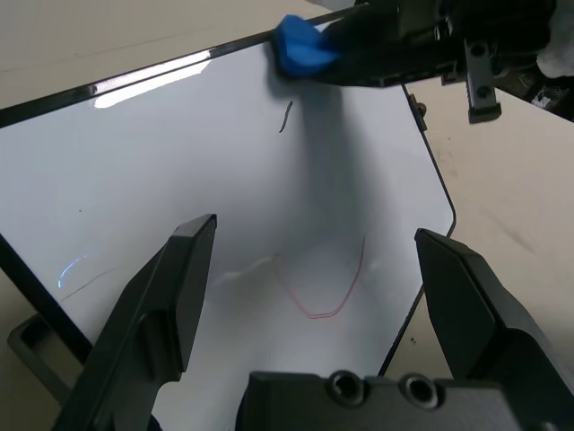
Query: At which pixel can you see the eraser, and how far away, in cm?
Result: (300, 49), 18 centimeters
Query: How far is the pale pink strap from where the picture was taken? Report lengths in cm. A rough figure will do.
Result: not in view
Query: Where in the image do you see a thin red curve, and how far from the camera (in cm)?
Result: (322, 316), 19 centimeters
